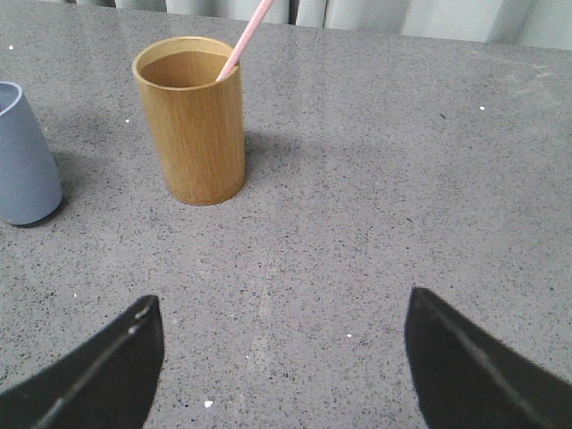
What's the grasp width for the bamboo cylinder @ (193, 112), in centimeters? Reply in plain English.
The bamboo cylinder @ (193, 112) has a width of 7.8 cm.
